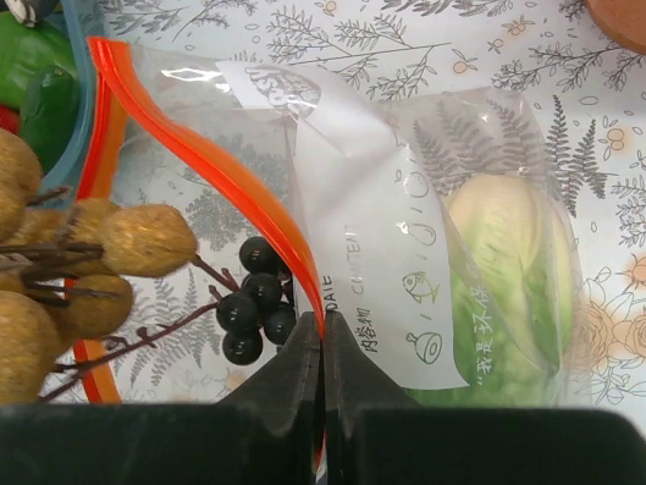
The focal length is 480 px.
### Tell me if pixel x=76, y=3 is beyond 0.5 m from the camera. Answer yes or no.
no

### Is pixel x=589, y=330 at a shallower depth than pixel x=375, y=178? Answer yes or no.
no

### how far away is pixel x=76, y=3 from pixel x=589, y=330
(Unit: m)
approx. 0.400 m

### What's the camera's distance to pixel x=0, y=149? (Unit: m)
approx. 0.119 m

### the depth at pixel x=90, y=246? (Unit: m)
approx. 0.122 m

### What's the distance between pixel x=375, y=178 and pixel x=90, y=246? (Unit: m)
approx. 0.089 m

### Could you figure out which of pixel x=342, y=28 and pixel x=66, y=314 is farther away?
pixel x=342, y=28

